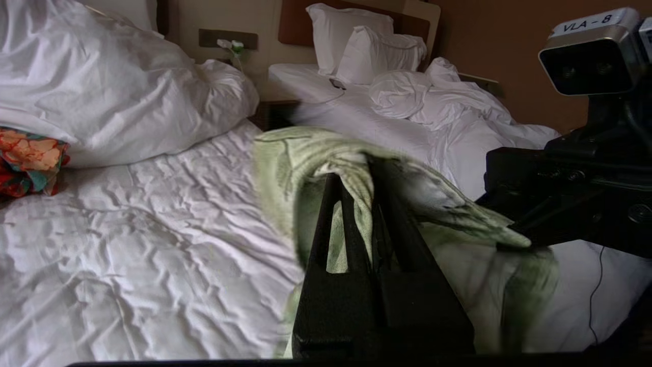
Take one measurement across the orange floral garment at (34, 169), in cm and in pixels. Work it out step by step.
True span ≈ 13.1 cm
Endpoints: (34, 134), (34, 193)
Span in the image = 193 - 134 = 59 px
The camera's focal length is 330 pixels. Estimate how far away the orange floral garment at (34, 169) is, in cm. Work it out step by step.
Distance = focal length * true span / span in the image = 330 * 13.1 / 59 = 73.3 cm
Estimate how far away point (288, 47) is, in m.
2.095
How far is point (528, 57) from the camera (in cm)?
195.2
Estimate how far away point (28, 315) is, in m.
0.491
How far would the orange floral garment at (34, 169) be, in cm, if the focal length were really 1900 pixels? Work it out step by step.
Distance = focal length * true span / span in the image = 1900 * 13.1 / 59 = 421.9 cm
